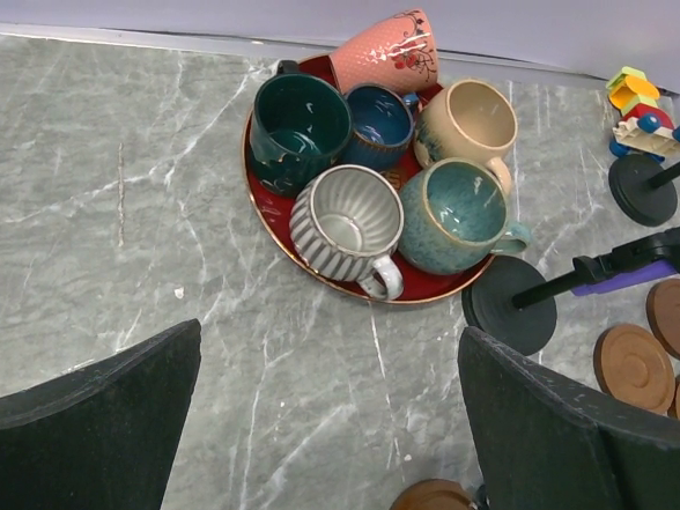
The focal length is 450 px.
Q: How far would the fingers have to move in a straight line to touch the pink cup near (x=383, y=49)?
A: ~15.8 inches
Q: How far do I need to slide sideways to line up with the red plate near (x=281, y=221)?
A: 2.4 inches left
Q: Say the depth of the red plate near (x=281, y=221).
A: ~17.4 inches
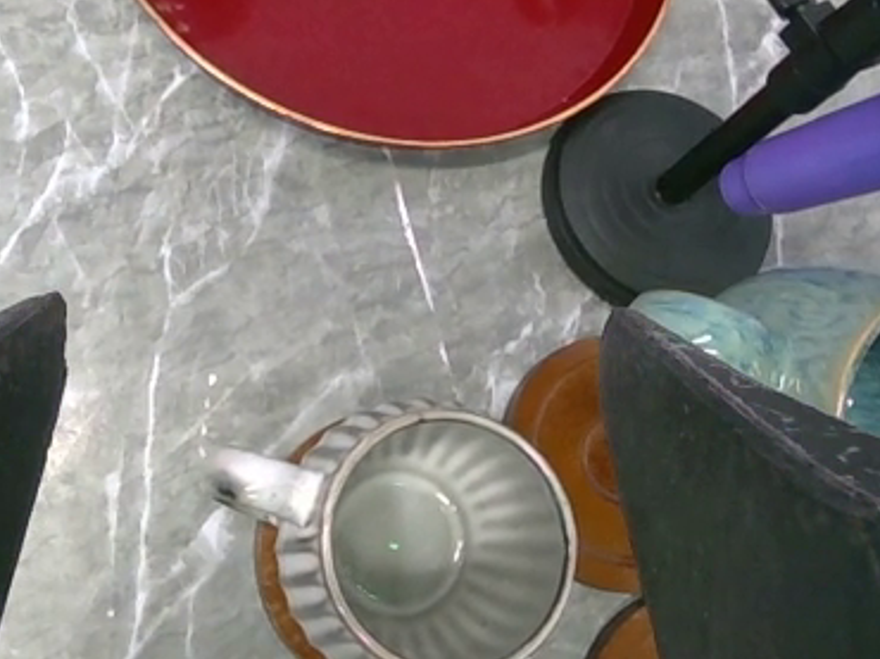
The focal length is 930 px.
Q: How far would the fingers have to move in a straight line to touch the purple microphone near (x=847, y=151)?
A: ~10.7 inches
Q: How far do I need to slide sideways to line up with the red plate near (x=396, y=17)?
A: 0.6 inches right
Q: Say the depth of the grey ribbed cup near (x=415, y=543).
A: ~14.5 inches
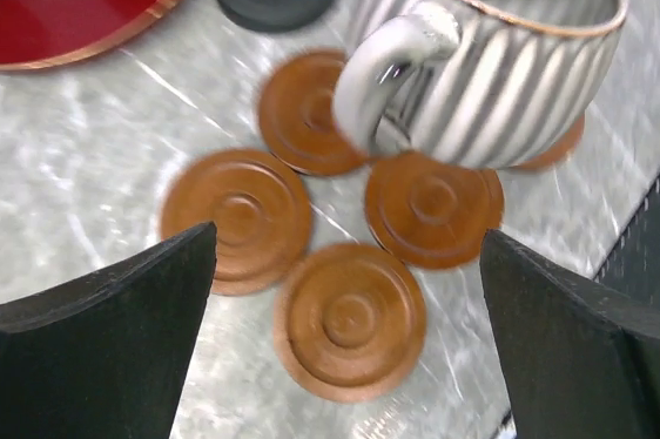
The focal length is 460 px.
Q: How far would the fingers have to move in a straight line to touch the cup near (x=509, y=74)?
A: ~2.8 inches
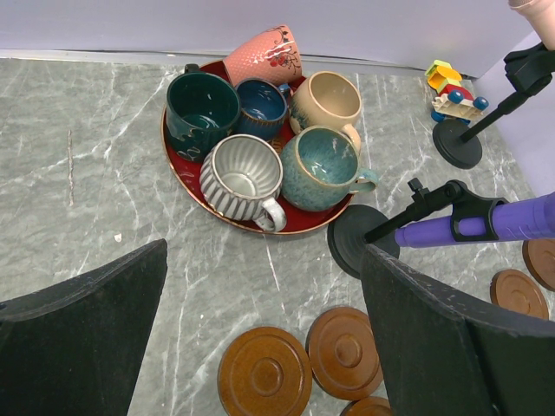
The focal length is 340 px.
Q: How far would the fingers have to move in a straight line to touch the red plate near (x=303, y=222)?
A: ~12.9 inches
